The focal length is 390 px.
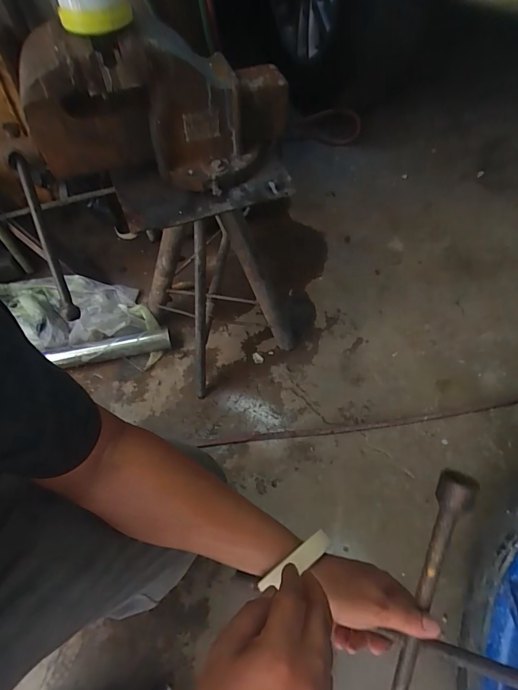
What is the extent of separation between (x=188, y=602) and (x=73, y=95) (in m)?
0.814

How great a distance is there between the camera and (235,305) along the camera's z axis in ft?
3.275

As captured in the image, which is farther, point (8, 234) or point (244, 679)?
point (8, 234)

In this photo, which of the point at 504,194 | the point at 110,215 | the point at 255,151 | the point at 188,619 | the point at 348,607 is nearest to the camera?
the point at 348,607

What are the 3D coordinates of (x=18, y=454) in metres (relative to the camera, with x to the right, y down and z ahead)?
(-0.185, 0.084, 0.296)

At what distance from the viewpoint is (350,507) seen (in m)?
0.761

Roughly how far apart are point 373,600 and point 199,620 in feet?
1.483

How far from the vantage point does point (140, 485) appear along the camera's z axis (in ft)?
1.293

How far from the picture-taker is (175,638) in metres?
0.669

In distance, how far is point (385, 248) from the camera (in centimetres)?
113.2

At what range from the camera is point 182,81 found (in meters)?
0.497

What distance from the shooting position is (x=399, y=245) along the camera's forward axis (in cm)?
114.6

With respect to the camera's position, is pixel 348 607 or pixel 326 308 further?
pixel 326 308

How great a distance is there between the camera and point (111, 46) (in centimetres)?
48.8

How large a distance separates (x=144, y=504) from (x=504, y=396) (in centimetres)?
82.6

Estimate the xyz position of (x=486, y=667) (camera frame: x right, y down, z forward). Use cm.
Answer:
(22.2, 31.4, 38.0)

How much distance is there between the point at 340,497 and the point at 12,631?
579 millimetres

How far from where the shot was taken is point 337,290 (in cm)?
103.5

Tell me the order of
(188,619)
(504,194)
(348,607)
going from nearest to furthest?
(348,607) < (188,619) < (504,194)

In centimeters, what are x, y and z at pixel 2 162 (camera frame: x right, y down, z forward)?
(-69.4, -49.6, 103.6)

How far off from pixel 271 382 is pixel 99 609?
57.0 centimetres

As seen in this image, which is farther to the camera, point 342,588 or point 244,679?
point 342,588

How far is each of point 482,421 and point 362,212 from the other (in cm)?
69.6
